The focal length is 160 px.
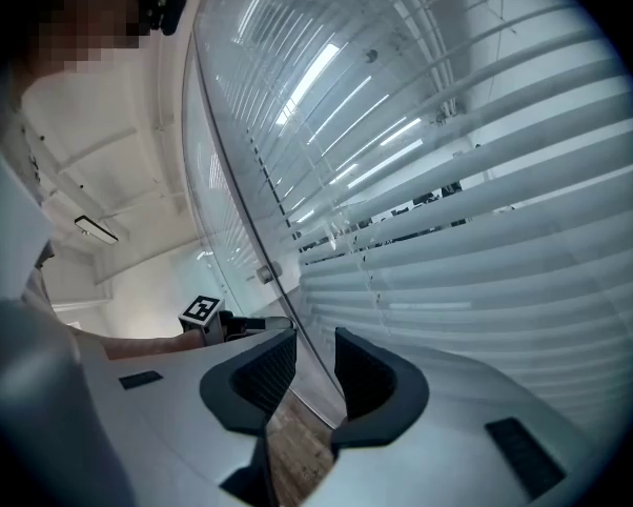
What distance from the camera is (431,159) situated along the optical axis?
87 millimetres

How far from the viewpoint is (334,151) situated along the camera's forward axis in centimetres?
14.1

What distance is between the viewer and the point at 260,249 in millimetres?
279

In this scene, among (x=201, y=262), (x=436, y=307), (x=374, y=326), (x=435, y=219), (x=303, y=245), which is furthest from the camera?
(x=201, y=262)

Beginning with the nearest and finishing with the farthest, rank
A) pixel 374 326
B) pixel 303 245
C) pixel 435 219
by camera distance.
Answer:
pixel 435 219 < pixel 374 326 < pixel 303 245

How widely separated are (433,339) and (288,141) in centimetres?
28.7

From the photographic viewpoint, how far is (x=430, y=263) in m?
0.116

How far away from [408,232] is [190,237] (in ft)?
7.929

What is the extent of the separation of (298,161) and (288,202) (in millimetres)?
64

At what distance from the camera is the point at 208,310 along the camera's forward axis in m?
0.226

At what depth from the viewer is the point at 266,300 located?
47.5 cm

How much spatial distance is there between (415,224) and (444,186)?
0.119ft

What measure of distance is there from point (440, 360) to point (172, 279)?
2635 millimetres

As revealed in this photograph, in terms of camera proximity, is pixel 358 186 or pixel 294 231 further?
pixel 294 231

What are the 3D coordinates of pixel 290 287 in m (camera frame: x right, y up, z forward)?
(-0.047, -0.062, 0.284)

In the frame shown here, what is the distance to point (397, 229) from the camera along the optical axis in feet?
0.419

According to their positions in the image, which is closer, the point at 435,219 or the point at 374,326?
the point at 435,219

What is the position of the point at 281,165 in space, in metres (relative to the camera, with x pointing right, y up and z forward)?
(-0.051, 0.126, 0.208)

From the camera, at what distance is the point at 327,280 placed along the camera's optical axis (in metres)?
0.230

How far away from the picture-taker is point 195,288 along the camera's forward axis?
1802 millimetres

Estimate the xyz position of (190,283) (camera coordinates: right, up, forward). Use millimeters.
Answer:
(-1681, -407, 1792)

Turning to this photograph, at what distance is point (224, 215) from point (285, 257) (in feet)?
1.202

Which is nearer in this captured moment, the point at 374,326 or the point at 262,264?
the point at 374,326
